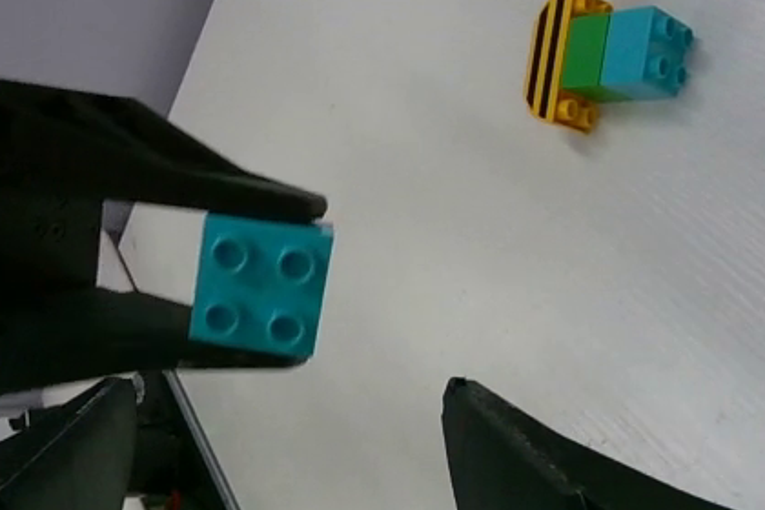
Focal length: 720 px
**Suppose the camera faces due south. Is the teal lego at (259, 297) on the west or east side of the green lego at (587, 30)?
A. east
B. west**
A.

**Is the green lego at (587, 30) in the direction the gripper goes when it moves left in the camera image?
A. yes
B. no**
B.

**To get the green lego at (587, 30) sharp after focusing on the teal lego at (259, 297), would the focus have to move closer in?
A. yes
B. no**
B.

